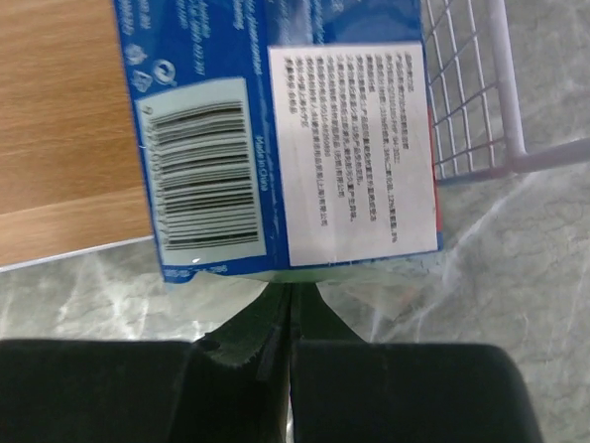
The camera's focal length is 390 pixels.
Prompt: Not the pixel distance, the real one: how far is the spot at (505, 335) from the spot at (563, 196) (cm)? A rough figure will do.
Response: My estimate is 7 cm.

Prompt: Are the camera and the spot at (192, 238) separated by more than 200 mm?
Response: Nope.

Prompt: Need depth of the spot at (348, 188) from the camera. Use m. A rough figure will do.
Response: Depth: 0.09 m.

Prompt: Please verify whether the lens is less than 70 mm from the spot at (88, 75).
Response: Nope.

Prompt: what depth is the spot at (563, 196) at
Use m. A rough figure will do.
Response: I'd say 0.17 m.

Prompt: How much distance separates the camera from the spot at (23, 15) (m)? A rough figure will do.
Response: Close to 0.15 m.

